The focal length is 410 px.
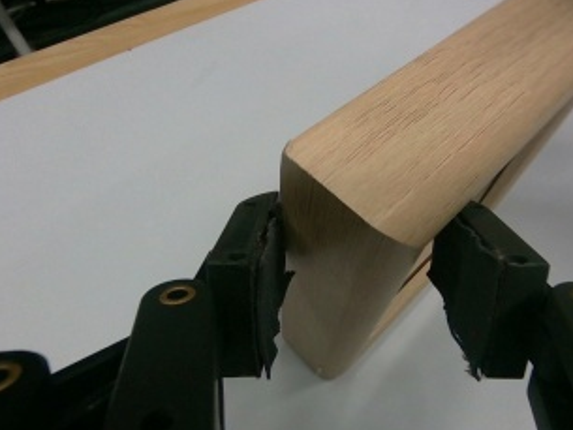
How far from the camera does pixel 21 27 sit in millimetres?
1743

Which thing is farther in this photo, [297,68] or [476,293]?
[297,68]

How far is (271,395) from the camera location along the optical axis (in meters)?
0.167

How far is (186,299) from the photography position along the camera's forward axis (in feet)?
0.229

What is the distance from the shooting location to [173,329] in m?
0.063

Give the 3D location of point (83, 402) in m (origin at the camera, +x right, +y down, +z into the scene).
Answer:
(-0.030, 0.028, 0.064)

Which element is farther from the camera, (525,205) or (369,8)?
(369,8)

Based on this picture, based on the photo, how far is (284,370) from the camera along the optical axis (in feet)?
0.566

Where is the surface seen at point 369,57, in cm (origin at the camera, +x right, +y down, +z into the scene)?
(6.5, -12.3, 31.4)

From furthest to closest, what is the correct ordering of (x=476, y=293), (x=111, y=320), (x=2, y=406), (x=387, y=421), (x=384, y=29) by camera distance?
(x=384, y=29)
(x=111, y=320)
(x=387, y=421)
(x=476, y=293)
(x=2, y=406)

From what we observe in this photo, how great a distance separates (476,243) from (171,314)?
0.055 metres

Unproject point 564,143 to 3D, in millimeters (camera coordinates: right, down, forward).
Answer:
(174, -45, 240)

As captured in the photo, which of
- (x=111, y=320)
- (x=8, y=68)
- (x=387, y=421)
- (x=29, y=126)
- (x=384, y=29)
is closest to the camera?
(x=387, y=421)

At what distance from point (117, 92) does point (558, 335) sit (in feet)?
1.041

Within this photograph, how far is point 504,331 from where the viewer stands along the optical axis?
0.223 feet

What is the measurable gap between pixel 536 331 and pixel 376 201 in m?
0.035

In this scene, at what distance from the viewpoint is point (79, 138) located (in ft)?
0.915

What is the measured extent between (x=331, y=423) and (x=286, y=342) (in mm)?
37

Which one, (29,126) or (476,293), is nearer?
(476,293)

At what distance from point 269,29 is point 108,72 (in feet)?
0.443

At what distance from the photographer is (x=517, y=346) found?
0.069m

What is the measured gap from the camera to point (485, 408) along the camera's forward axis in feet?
0.507

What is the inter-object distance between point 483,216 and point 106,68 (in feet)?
1.075
